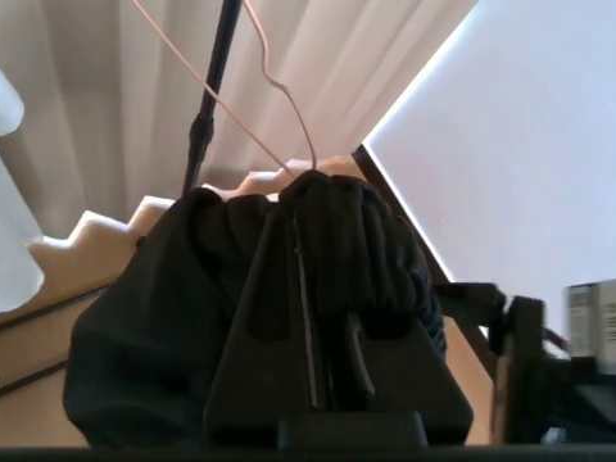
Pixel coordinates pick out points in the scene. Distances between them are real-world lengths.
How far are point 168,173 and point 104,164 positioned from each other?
0.235 m

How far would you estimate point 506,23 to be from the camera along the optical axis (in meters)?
1.189

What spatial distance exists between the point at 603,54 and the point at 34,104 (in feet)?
4.100

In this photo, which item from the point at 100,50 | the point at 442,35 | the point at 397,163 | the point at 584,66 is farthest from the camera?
the point at 397,163

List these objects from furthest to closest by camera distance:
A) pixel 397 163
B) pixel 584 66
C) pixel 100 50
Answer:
pixel 397 163 → pixel 584 66 → pixel 100 50

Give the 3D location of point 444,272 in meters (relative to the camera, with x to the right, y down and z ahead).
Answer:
(0.516, 0.159, 1.650)

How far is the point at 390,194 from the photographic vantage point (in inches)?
69.01

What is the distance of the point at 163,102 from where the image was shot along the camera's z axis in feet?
3.233

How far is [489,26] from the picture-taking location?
122.7 cm

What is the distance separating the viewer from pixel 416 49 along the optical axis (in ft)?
4.291

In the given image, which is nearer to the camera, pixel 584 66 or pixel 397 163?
pixel 584 66

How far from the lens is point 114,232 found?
131.1 cm

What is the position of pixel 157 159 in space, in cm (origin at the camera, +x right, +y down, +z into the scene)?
(-43.7, -20.6, 118.7)

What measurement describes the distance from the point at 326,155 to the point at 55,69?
112.8 cm

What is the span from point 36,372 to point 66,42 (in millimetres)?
842

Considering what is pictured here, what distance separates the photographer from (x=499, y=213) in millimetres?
1383

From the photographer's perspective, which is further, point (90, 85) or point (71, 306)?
point (71, 306)

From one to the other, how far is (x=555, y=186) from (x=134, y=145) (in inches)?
45.08

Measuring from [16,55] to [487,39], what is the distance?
1.185 meters

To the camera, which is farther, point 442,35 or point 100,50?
point 442,35

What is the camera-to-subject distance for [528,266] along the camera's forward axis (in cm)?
135.8

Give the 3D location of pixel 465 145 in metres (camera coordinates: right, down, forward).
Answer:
(0.508, -0.279, 1.412)

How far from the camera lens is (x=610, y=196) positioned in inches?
43.89
